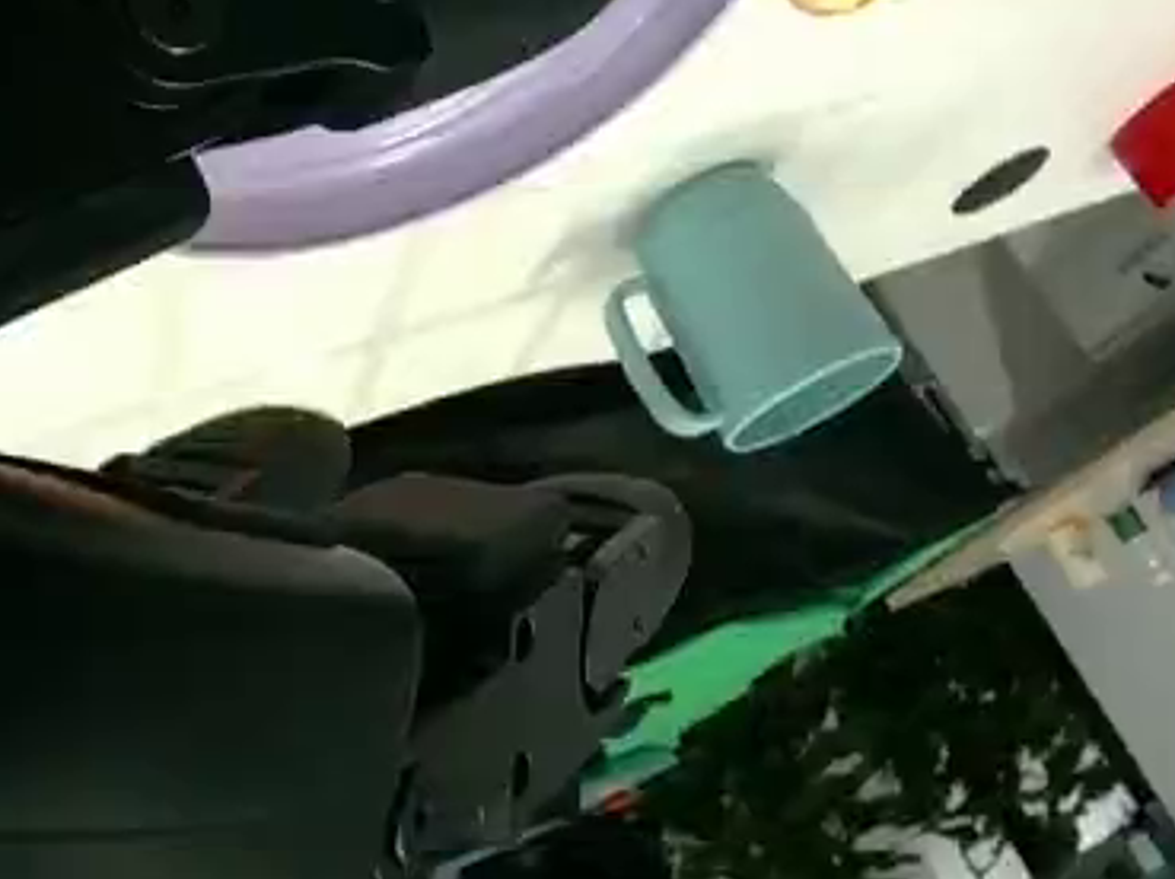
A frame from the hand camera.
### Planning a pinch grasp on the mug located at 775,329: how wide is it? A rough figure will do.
~9 cm

